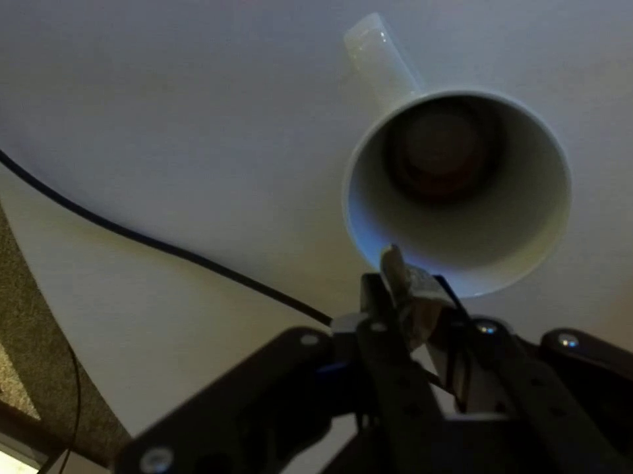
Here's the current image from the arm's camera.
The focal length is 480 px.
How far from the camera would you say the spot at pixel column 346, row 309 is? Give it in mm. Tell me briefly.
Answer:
Close to 330 millimetres.
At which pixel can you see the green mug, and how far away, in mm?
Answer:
I don't see a green mug.
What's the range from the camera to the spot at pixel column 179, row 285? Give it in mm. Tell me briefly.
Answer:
Around 350 millimetres.
